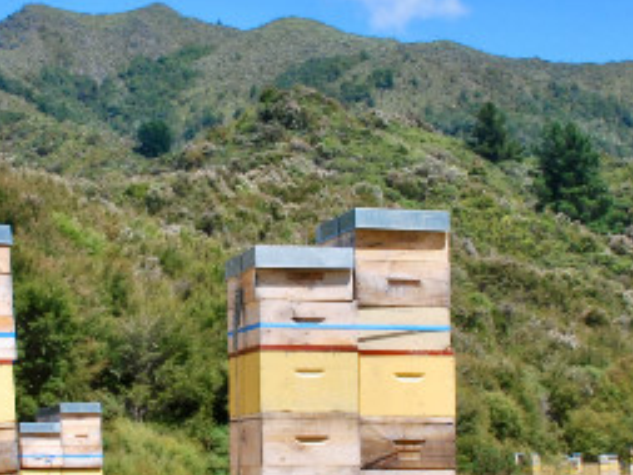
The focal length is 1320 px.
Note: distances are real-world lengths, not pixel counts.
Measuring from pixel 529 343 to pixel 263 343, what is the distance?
4107cm

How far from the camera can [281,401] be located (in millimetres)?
6881

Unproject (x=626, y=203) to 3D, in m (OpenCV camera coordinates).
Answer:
(15.23, -1.64, 66.38)

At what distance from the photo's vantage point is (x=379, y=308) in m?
7.17

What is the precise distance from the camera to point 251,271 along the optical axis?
22.8 ft

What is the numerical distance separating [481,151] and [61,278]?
45.4 m

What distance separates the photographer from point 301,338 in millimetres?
6962

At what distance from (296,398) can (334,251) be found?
31.5 inches

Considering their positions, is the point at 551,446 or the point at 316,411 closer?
the point at 316,411

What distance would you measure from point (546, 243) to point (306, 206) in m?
11.5

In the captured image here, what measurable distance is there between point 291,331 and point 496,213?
53.0 m

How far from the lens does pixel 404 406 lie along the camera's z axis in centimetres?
714

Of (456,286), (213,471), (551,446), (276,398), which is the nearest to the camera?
(276,398)

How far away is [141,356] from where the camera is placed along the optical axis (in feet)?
100

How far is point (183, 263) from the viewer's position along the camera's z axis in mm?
39262

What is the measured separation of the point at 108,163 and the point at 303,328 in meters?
64.6

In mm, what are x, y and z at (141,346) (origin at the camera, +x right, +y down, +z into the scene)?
(-4084, 2539, 30658)

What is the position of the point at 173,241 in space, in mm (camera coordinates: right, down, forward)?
(-4537, 121, 41936)

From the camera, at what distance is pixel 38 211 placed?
36283mm

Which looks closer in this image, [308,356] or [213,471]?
[308,356]

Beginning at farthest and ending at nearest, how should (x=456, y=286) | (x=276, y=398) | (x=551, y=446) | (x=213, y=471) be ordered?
(x=456, y=286) → (x=551, y=446) → (x=213, y=471) → (x=276, y=398)

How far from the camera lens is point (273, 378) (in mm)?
6877

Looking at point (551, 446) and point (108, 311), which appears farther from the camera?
point (551, 446)
